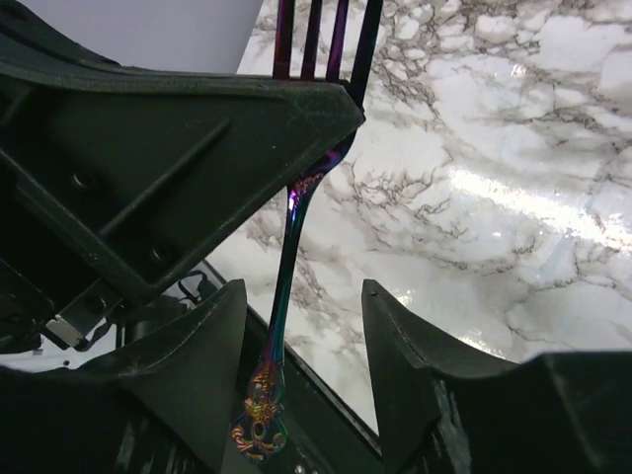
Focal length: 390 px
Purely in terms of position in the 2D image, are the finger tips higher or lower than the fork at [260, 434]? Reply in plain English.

The finger tips are higher in the 2D image.

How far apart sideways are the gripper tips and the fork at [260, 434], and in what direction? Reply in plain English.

Lining my fingers up with the fork at [260, 434] takes a sideways move of 1.9 centimetres to the left.

